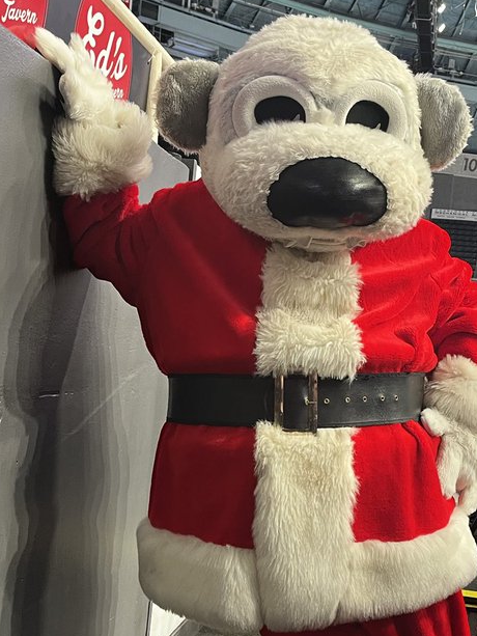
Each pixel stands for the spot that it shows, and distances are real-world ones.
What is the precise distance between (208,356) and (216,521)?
26 centimetres

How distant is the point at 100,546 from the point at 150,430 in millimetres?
501

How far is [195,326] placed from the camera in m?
1.50

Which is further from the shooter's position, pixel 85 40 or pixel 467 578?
pixel 85 40

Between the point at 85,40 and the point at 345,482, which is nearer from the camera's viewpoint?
the point at 345,482

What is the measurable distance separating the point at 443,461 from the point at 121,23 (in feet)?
6.32

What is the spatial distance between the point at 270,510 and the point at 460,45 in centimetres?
2421

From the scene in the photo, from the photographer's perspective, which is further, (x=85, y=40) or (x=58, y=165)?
(x=85, y=40)

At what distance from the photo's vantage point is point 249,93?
1.54m

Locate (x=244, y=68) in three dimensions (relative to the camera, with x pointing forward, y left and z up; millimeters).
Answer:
(1598, -11, 419)

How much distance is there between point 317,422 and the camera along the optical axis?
146 centimetres

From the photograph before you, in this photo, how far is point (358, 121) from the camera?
1565 millimetres

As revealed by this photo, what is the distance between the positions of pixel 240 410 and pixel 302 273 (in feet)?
0.79

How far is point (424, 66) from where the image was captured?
1789 centimetres

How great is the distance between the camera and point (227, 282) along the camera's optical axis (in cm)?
151

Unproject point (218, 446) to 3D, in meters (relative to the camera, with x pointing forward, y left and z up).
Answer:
(1.46, 0.03, -0.21)

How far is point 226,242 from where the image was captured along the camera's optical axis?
1.53 meters

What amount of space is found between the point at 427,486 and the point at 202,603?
419 millimetres

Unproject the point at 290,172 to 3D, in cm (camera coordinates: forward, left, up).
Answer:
(139, -8, 21)

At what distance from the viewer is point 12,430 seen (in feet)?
5.29

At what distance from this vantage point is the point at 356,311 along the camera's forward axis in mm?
1499
